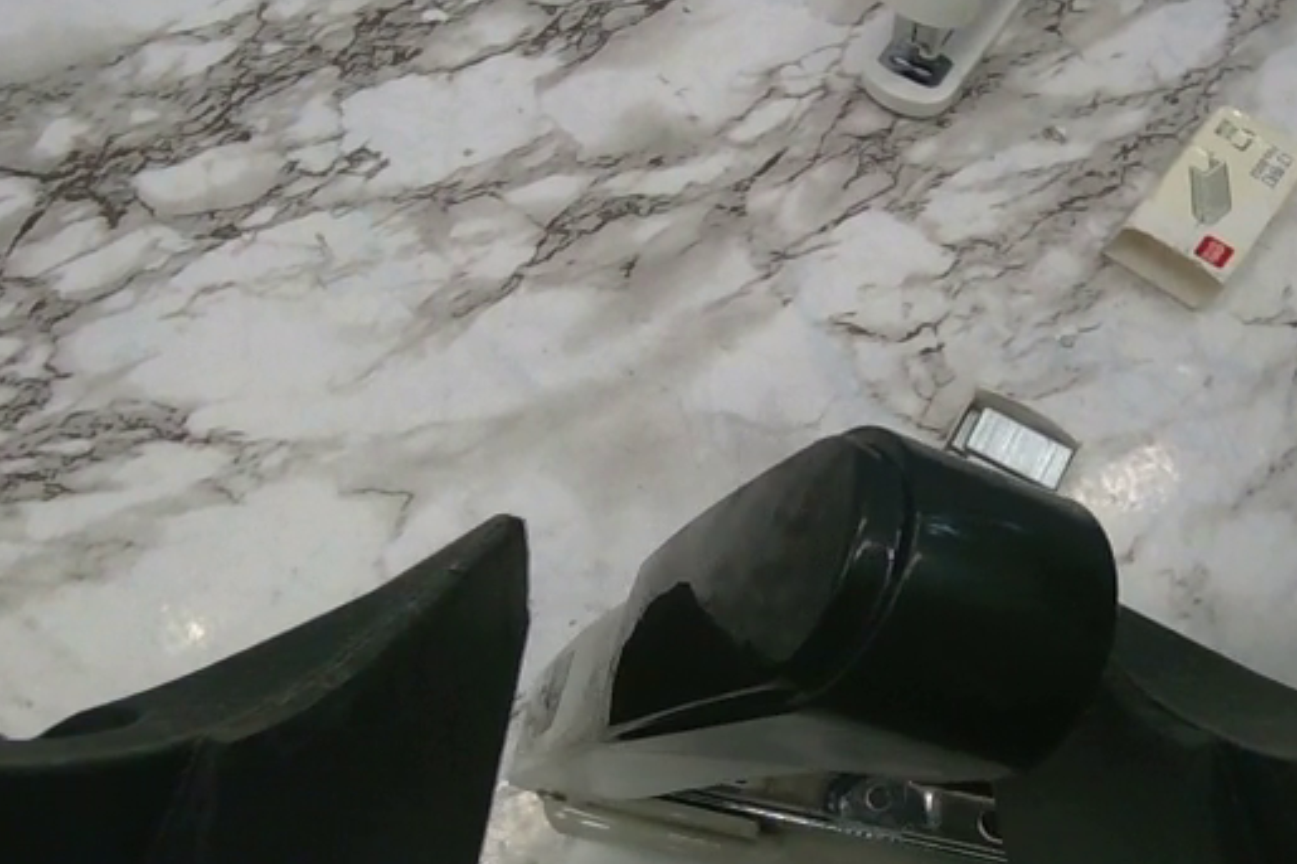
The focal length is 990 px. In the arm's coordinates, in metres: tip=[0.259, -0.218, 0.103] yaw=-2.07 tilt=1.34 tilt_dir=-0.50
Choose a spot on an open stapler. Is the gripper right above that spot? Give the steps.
Open stapler: at (857, 598)
Where the gripper would land: (746, 671)
Offset right in the picture ≈ 0.010 m
Offset up in the picture ≈ -0.026 m (as if seen from straight overhead; perspective puts the point's pixel above the landing spot)
Picture right, in the arm's axes = (cos(yaw), sin(yaw)) = (cos(-2.07), sin(-2.07)) = (-0.479, -0.878)
Picture up, in the arm's axes = (-sin(yaw), cos(yaw)) = (0.878, -0.479)
Move = offset right × picture right + offset up × picture up = 0.010 × (-0.479, -0.878) + (-0.026) × (0.878, -0.479) = (-0.028, 0.004) m
Goal = tip + move = (0.259, -0.218) + (-0.028, 0.004) = (0.231, -0.214) m
Distance to move = √((-0.028)² + 0.004²) = 0.028 m
Lined up (within 0.02 m)? 0.028 ≥ 0.02, so no
